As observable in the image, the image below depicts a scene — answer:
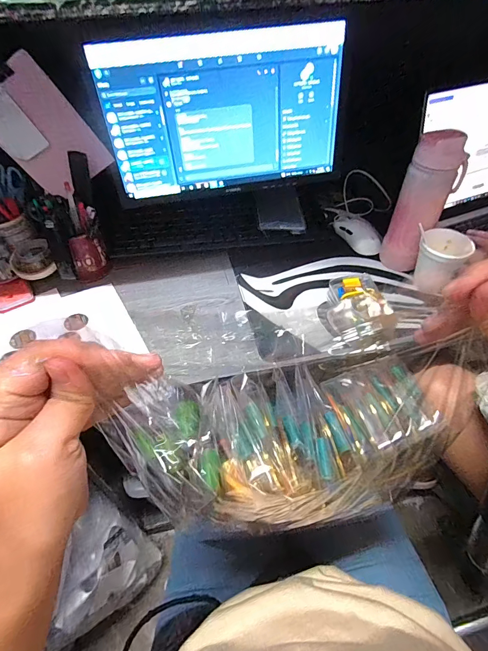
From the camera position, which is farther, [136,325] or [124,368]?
[136,325]

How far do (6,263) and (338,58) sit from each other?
2.263 feet

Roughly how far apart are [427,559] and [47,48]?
52.77 inches

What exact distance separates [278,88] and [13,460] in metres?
0.681

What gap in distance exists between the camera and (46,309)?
0.613 meters

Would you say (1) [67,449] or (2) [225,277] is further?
(2) [225,277]

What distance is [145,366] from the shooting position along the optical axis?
19.8 cm

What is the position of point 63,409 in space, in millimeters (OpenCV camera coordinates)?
(-88, 41, 170)

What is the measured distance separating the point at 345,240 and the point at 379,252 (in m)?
0.072

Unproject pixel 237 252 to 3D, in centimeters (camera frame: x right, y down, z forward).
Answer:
(-1.3, -14.4, 69.5)

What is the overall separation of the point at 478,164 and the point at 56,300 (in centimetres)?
87.8

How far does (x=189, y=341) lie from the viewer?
0.559 m

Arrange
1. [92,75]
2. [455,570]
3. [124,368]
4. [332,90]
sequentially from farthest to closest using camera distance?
1. [455,570]
2. [332,90]
3. [92,75]
4. [124,368]

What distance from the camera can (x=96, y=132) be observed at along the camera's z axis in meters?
0.601

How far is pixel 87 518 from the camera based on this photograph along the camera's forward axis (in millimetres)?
688

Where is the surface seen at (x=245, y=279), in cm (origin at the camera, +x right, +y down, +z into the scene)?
(0.3, -8.6, 65.5)

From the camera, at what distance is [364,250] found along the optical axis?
27.10 inches

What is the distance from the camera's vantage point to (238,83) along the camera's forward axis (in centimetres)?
59.8

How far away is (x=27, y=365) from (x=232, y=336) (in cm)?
40.8

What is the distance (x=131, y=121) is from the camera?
0.603 m

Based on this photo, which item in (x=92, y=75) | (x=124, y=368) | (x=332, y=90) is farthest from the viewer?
(x=332, y=90)

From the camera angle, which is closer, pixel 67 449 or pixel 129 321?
pixel 67 449

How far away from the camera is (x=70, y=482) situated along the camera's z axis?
162 mm
